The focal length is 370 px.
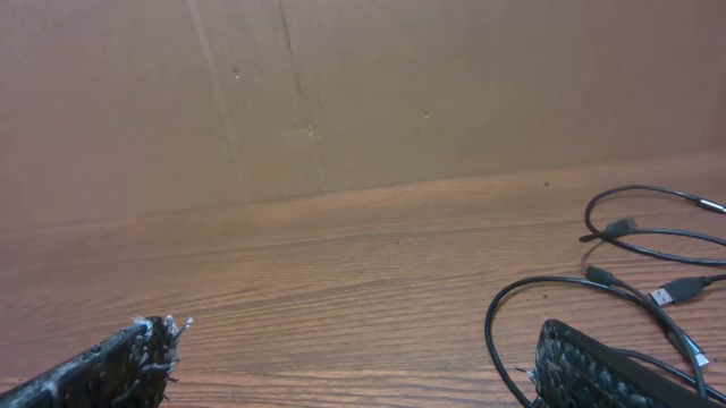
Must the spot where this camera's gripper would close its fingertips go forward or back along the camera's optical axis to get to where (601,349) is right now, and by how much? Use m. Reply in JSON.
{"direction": "back", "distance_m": 0.021}

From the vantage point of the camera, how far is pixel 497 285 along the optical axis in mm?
365

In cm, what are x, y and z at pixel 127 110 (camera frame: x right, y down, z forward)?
(-40.6, -16.1, 63.9)

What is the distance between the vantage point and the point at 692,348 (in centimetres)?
26.3

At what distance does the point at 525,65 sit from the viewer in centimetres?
53.0

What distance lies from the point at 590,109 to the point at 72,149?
0.90m

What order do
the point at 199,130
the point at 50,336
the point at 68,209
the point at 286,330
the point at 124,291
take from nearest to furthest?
the point at 286,330
the point at 50,336
the point at 124,291
the point at 199,130
the point at 68,209

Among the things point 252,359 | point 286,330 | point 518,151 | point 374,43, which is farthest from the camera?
point 518,151

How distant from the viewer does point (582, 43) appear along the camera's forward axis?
509 mm

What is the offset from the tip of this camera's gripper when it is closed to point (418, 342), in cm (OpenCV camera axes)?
(5.1, 8.7, 22.3)

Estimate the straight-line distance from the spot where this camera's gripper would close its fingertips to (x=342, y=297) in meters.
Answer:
0.30

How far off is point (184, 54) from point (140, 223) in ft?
1.07

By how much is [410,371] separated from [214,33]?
1.806 ft

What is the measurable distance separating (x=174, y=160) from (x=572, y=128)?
67.2 cm

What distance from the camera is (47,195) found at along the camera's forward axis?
73.8 cm

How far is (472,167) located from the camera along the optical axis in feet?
1.97

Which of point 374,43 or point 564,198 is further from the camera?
point 374,43

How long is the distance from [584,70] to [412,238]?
351mm

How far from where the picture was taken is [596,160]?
57.1cm

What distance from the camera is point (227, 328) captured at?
1.249 feet

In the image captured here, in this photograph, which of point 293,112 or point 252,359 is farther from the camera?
point 293,112

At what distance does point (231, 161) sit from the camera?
0.65m

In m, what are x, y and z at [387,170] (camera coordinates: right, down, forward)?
(0.047, -0.053, 0.622)

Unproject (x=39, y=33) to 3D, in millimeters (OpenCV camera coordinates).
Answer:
(-529, -279, 603)

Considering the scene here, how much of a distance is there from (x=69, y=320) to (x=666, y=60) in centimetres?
85.3

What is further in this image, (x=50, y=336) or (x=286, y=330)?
(x=50, y=336)

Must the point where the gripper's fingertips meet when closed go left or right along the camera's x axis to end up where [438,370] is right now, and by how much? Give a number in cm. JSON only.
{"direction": "right", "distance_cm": 6.3}
